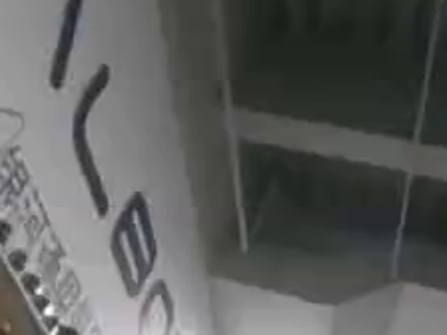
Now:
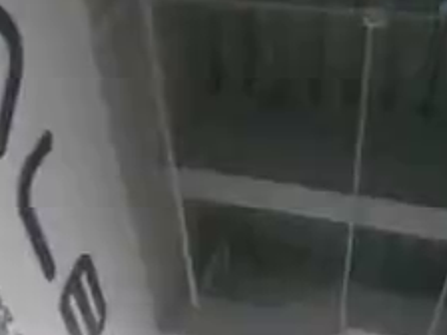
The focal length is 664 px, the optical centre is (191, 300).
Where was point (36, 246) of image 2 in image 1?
[90, 180]
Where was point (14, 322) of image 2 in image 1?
[67, 256]
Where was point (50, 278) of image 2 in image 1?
[103, 213]
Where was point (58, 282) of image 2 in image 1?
[111, 218]
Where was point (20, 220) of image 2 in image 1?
[76, 153]
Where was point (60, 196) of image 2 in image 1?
[115, 131]
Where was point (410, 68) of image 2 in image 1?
out of view
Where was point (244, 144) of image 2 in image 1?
[304, 85]
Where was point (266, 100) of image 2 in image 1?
[329, 40]
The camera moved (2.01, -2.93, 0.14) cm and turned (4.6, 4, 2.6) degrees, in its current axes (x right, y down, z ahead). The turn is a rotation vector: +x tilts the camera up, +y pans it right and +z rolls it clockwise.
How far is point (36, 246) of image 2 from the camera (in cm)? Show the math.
In image 1: (90, 180)
Lens distortion: small
Without the rotation = (90, 180) rotated by (-4.6, -4, -2.6) degrees = (39, 239)
Disparity in y = 239 − 246 = -7 px, too small to triangulate
Estimated depth ≈ 311.3 cm
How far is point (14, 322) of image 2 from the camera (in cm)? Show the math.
In image 1: (67, 256)
Lens distortion: small
Without the rotation = (67, 256) rotated by (-4.6, -4, -2.6) degrees = (18, 316)
Disparity in y = 316 − 322 = -6 px, too small to triangulate
Estimated depth ≈ 310.1 cm
